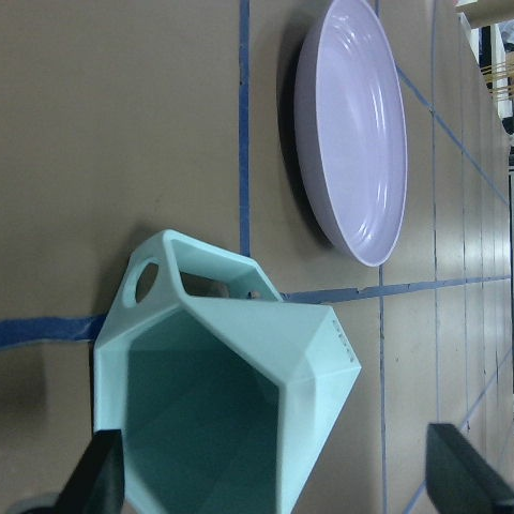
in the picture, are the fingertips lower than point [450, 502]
No.
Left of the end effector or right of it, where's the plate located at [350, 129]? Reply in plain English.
That's right.
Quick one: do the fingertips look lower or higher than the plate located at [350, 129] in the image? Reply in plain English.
In the image, the fingertips appear lower than the plate located at [350, 129].
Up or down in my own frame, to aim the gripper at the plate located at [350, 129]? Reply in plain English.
The gripper should go up.
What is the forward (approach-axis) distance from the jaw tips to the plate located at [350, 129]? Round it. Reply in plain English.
10 inches forward.
